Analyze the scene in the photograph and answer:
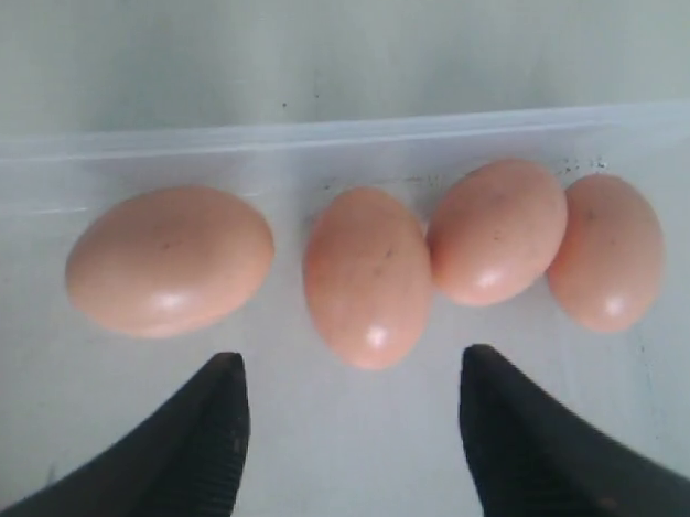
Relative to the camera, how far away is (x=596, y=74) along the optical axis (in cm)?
24.8

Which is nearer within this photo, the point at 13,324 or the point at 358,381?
the point at 13,324

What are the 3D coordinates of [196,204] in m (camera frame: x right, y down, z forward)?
(-0.044, -0.016, 0.161)

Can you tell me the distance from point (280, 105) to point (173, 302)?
0.092 meters

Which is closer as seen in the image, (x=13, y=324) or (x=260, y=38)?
(x=13, y=324)

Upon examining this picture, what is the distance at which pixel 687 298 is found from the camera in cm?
25.2

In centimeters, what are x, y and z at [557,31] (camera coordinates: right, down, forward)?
(9.6, -10.2, 24.3)

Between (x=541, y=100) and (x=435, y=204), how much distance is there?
72 millimetres

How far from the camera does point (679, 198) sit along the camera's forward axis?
0.256 meters

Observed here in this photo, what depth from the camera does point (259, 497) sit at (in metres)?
0.192

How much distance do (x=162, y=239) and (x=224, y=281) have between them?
0.021m

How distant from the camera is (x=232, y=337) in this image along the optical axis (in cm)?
19.3

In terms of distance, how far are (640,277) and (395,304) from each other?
3.80 inches

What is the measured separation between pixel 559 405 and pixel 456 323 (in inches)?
5.02

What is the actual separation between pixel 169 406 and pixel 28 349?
0.107 m

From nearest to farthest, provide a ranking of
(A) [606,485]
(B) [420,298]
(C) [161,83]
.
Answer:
(A) [606,485]
(B) [420,298]
(C) [161,83]

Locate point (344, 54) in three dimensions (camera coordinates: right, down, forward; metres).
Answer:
(0.000, -0.081, 0.214)

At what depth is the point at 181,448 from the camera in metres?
0.081

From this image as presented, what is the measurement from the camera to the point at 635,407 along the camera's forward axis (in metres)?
0.239

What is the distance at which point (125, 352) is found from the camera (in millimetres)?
182

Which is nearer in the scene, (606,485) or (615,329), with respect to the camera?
(606,485)

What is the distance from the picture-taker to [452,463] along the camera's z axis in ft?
0.701

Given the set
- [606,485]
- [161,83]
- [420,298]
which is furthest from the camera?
[161,83]
